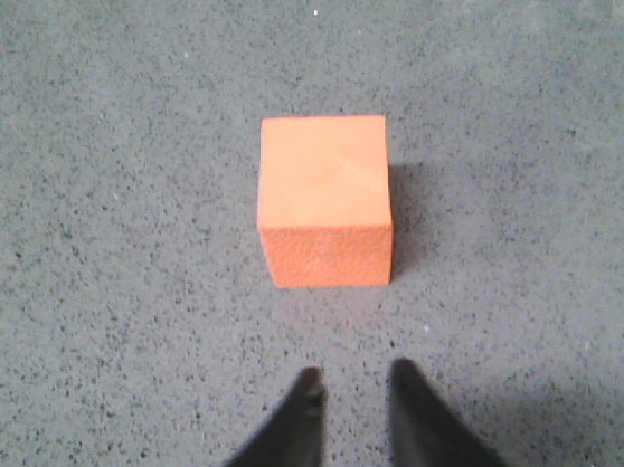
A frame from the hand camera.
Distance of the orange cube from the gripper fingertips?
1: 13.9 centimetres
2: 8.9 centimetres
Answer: 1
